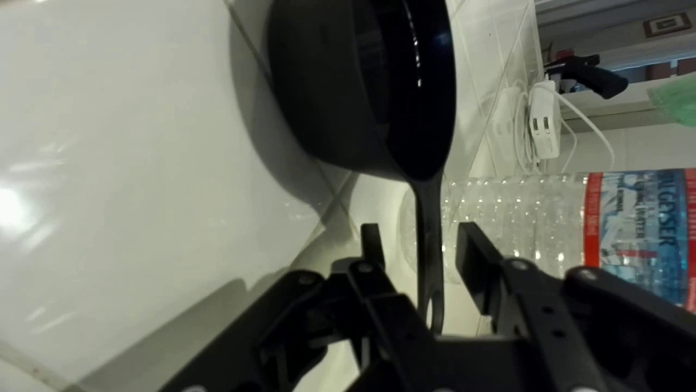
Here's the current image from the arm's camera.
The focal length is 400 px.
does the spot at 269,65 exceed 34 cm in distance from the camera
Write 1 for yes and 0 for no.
0
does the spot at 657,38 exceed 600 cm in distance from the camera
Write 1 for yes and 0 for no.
0
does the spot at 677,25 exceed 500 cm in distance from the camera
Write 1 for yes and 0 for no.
0
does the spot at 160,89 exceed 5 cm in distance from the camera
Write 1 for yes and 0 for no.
1
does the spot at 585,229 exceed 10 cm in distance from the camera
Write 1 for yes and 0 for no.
1
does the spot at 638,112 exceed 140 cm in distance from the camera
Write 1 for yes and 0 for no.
0
